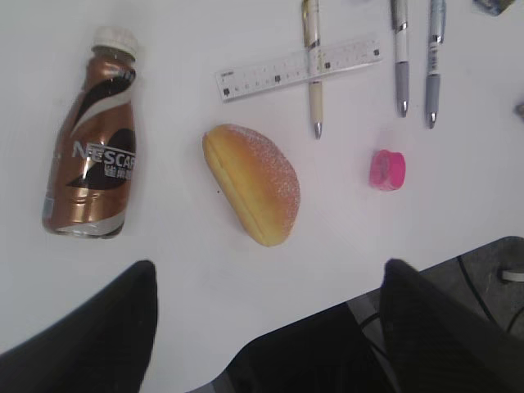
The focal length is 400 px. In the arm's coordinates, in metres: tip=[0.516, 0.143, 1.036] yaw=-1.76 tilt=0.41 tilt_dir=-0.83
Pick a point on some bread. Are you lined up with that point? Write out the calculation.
Bread: at (255, 176)
Where the gripper would land: (196, 206)
Gap right in the picture ≈ 0.042 m
Gap up in the picture ≈ 0.028 m
Picture right, in the arm's axes = (cos(yaw), sin(yaw)) = (cos(-1.76), sin(-1.76)) = (-0.188, -0.982)
Picture up, in the arm's axes = (-sin(yaw), cos(yaw)) = (0.982, -0.188)
Move = gap right × picture right + gap up × picture up = 0.042 × (-0.188, -0.982) + 0.028 × (0.982, -0.188) = (0.020, -0.047) m
Goal = tip + move = (0.516, 0.143) + (0.020, -0.047) = (0.536, 0.096) m
Distance to move = √(0.020² + (-0.047)²) = 0.051 m
Lined up (within 0.02 m)? 0.051 ≥ 0.02, so no
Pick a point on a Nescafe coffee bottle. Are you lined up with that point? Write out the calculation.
Nescafe coffee bottle: at (93, 159)
Where the gripper would land: (196, 206)
Gap right in the picture ≈ -0.078 m
Gap up in the picture ≈ 0.041 m
Picture right, in the arm's axes = (cos(yaw), sin(yaw)) = (cos(-1.76), sin(-1.76)) = (-0.188, -0.982)
Picture up, in the arm's axes = (-sin(yaw), cos(yaw)) = (0.982, -0.188)
Move = gap right × picture right + gap up × picture up = -0.078 × (-0.188, -0.982) + 0.041 × (0.982, -0.188) = (0.055, 0.069) m
Goal = tip + move = (0.516, 0.143) + (0.055, 0.069) = (0.571, 0.212) m
Distance to move = √(0.055² + 0.069²) = 0.088 m
Lined up (within 0.02 m)? 0.088 ≥ 0.02, so no
